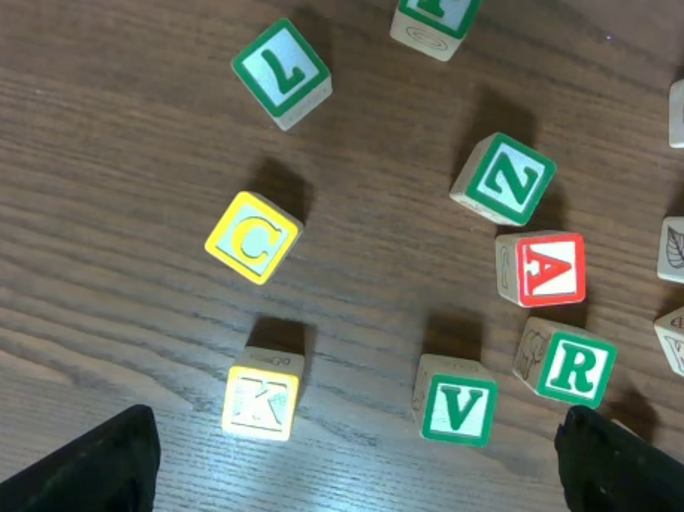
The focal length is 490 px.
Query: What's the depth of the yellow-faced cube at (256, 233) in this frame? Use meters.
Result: about 0.201 m
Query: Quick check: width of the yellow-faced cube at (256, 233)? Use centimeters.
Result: about 3.1 cm
